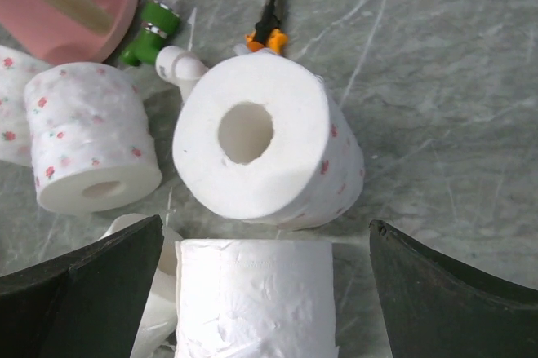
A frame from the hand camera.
Taking depth into account, the rose-dotted paper towel roll at (95, 170) and the orange screwdriver at (266, 37) are 19.9 centimetres apart.
Measured along its longest side, the rose-dotted paper towel roll at (95, 170) is about 14.8 centimetres.
Between the orange screwdriver and the plain roll at (254, 293), the greater distance from the camera belongs to the orange screwdriver.
The rose-dotted paper towel roll at (95, 170) lies at roughly 30.4 centimetres from the camera.
